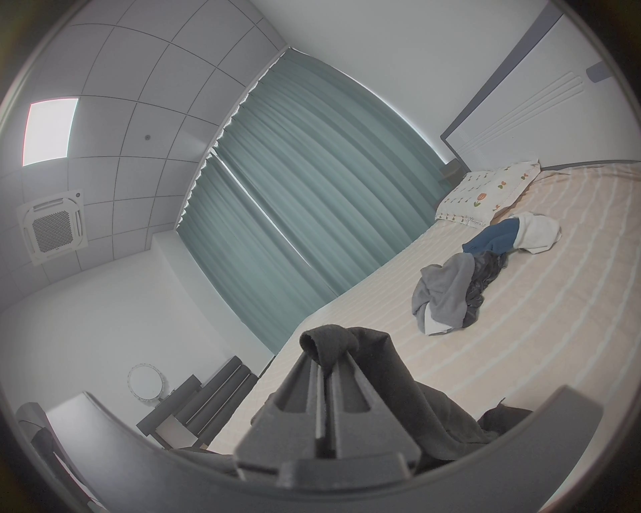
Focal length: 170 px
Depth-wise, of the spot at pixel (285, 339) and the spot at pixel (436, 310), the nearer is the spot at pixel (436, 310).
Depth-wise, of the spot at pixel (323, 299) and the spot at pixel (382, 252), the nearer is the spot at pixel (382, 252).
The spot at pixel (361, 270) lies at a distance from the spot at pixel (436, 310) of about 1.37 metres.
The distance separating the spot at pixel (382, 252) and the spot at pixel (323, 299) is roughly 0.86 metres.
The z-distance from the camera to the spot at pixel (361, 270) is 1.75 metres.
